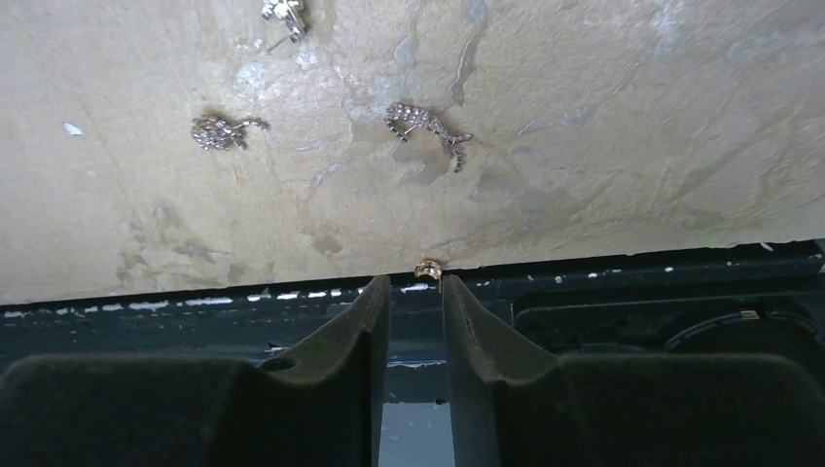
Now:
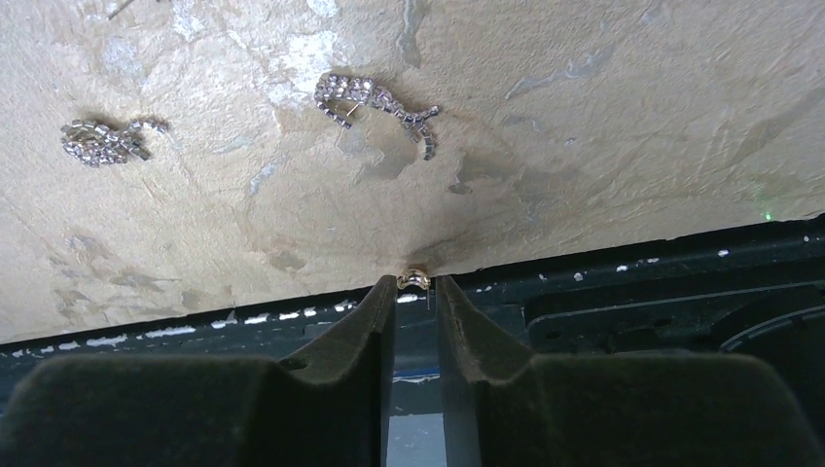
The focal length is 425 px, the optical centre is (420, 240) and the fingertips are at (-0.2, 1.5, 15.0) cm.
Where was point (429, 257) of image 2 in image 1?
[443, 252]
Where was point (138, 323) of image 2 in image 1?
[181, 291]
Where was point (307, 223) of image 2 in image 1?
[353, 213]
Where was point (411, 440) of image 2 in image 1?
[396, 431]
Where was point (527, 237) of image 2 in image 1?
[522, 243]
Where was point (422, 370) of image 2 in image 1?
[421, 356]
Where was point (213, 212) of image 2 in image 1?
[280, 197]
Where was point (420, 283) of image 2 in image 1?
[433, 274]
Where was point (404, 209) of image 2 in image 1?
[431, 210]
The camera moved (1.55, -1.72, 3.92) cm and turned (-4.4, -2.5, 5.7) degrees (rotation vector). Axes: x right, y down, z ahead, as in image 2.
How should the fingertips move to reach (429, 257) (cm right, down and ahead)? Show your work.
Match in image 1: (443, 252)
Lens distortion: small
Without the rotation = (443, 252) rotated by (4.4, 2.5, -5.7) degrees = (461, 216)
Disparity in y = 216 - 257 = -41 px
Pixels from centre = 216 - 240 = -24 px
Depth = (focal length × move down - pixels from centre × move ahead) / disparity = (425 × (-1.72) - (-24) × 3.92) / (-41) = (-731 - (-94.08)) / (-41) = -636.92 / (-41) = 15.5 cm
Right of the camera = (x - centre x) × depth / focal length = (429 - 420) × 15.5 / 425 = 0.3 cm
Down from the camera = (y - centre y) × depth / focal length = (257 - 240) × 15.5 / 425 = 0.6 cm
From the fingertips = (right, down, depth) - fingertips = (0.3, 0.6, 15.5) - (-0.2, 1.5, 15.0) = (0.5, -0.9, 0.5) cm
Would the fingertips close on that exact spot? maybe
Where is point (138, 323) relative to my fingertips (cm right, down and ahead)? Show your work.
Match in image 1: (181, 291)
Lens distortion: small
Without the rotation = (181, 291) rotated by (4.4, 2.5, -5.7) degrees = (211, 279)
Disparity in x = 211 - 138 = 73 px
Pixels from centre = 211 - 420 = -209 px
Depth = (focal length × move right - pixels from centre × move ahead) / disparity = (425 × 1.55 - (-209) × 3.92) / 73 = (658.75 - (-819.28)) / 73 = 1478.03 / 73 = 20.2 cm
Right of the camera ≈ -13.6 cm
Down from the camera ≈ 4.0 cm
From the fingertips = (right, down, depth) - fingertips = (-13.6, 4.0, 20.2) - (-0.2, 1.5, 15.0) = (-13.4, 2.5, 5.2) cm
Would the fingertips close on that exact spot? no
